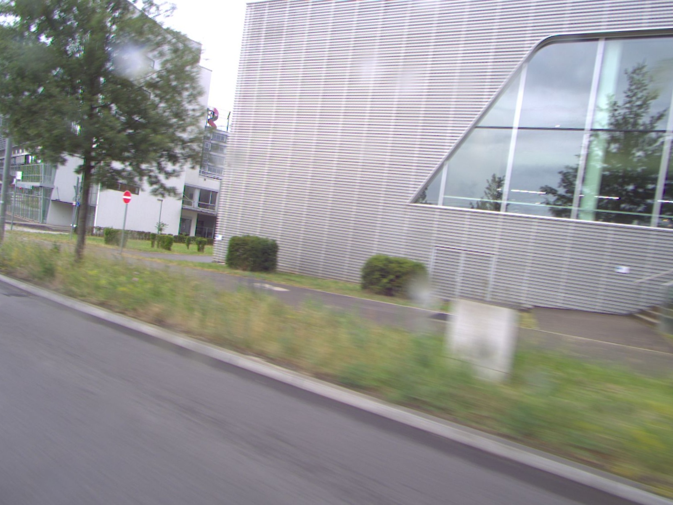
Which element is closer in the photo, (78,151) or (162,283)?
(162,283)

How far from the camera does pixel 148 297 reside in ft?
25.5

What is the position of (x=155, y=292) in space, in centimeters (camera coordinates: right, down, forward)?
(-353, 76, 821)

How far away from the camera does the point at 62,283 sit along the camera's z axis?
29.5ft

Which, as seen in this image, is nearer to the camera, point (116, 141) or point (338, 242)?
point (116, 141)

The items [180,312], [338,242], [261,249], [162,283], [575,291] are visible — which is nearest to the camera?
[180,312]

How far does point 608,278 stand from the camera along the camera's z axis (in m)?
14.4

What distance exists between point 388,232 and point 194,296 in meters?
11.5

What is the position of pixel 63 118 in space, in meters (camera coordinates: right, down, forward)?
(-6.36, -3.01, 9.99)

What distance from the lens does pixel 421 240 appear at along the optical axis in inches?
684

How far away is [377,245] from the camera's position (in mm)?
18167

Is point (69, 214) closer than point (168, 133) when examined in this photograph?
No

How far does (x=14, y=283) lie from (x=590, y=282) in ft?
56.5

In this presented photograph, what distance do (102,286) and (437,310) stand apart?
8450 mm

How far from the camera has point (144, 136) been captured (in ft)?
34.2

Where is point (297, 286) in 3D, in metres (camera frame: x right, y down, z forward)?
(-1.30, 1.09, 13.86)

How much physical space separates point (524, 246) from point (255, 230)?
12.5m

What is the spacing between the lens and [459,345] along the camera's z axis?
5.23 m

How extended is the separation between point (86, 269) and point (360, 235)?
11057 mm

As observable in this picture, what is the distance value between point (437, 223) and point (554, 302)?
5.27 metres

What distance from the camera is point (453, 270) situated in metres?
16.7

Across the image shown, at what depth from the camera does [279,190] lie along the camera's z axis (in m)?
20.5

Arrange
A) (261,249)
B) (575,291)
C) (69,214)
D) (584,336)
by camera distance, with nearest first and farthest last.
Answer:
(584,336), (575,291), (261,249), (69,214)
